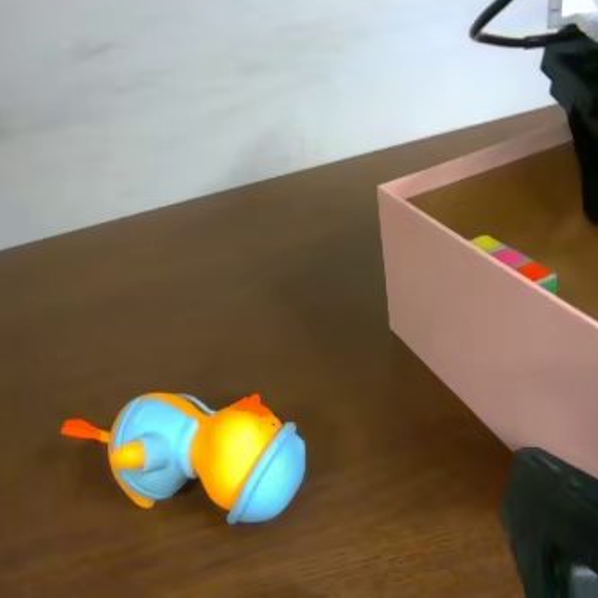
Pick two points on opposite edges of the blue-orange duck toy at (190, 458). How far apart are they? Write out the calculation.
Actual size ≈ 9.3 cm
Opposite edges: (108, 456), (303, 461)
Size in pixels = √((303 - 108)² + (461 - 456)²) = 195 px
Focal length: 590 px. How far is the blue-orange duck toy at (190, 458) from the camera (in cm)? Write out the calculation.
Distance from the camera = focal length · actual size / size in pixels = 590 · 9.3 / 195 = 28.1 cm
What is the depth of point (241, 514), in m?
0.258
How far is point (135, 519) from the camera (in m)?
0.296
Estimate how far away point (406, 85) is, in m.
0.604
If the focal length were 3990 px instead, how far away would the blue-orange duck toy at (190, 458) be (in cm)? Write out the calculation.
Distance from the camera = focal length · actual size / size in pixels = 3990 · 9.3 / 195 = 190.3 cm
